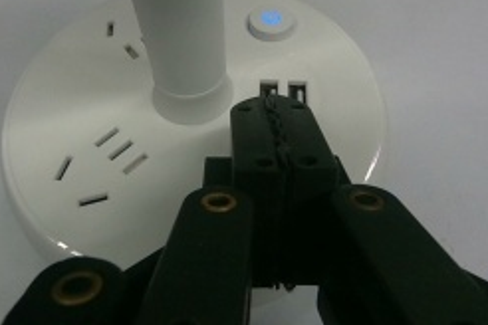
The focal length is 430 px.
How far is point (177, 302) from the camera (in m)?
0.052
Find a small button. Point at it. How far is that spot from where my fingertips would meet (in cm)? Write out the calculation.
Where the fingertips would meet: at (264, 126), depth ≈ 11.2 cm
Small button: at (270, 22), depth ≈ 14.6 cm
Forward = object depth - fingertip depth = 14.6 - 11.2 = 3.4 cm
Right of the fingertips ≈ 0.5 cm
Down from the fingertips ≈ -3.5 cm
Total distance = sqrt(forward^2 + right^2 + down^2) = sqrt(3.4^2 + 0.5^2 + (-3.5)^2) = 4.9 cm
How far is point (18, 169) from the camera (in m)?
0.118
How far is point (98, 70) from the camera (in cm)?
13.9
